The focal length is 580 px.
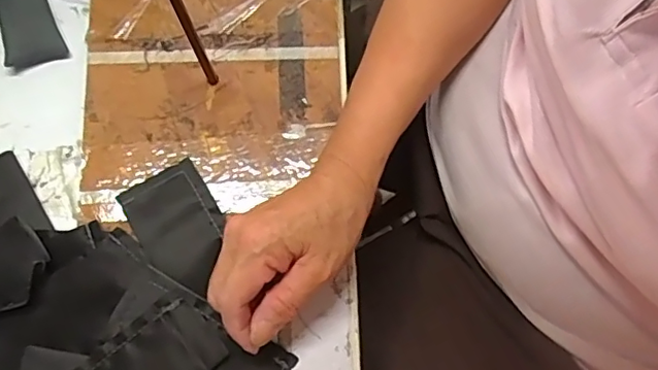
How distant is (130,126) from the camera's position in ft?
1.318

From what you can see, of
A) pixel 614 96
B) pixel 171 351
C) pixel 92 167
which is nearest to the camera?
pixel 614 96

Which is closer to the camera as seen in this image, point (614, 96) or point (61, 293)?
point (614, 96)

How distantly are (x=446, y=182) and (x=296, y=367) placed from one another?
166 mm

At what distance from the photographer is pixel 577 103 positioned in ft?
0.838

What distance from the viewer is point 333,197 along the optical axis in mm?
334

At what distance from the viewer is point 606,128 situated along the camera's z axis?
0.246 m

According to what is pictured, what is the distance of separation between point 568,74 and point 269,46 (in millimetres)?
225

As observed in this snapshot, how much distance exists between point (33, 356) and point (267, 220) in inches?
7.05

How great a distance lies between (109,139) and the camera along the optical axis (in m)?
0.400

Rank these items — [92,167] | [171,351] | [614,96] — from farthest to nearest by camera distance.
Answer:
1. [92,167]
2. [171,351]
3. [614,96]

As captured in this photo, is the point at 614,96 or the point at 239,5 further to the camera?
the point at 239,5

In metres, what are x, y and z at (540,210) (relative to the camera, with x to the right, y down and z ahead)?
(0.128, 0.016, 0.354)

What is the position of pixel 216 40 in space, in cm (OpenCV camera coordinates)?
(-8.1, -10.3, 41.9)

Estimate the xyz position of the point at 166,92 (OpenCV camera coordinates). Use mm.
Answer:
(-114, -65, 408)

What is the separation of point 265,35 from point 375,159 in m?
0.137

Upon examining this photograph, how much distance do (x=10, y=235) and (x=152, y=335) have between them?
117mm

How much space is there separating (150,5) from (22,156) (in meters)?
0.141

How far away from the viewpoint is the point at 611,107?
0.246 m

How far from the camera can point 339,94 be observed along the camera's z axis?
0.413m

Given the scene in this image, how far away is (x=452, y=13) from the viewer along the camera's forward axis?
362 millimetres

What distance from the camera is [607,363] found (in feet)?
1.231
